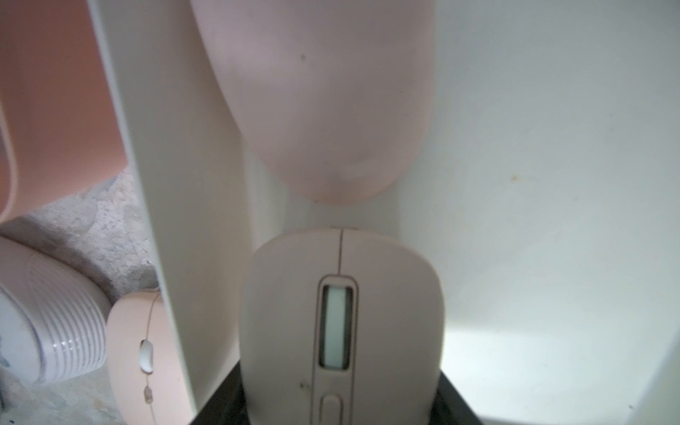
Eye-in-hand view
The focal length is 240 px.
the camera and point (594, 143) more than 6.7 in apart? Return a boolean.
False
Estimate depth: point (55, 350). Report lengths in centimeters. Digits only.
10.7
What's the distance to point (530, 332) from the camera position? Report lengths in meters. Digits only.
0.099
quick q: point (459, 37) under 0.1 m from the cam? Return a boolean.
True
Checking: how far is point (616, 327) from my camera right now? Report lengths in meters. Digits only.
0.092
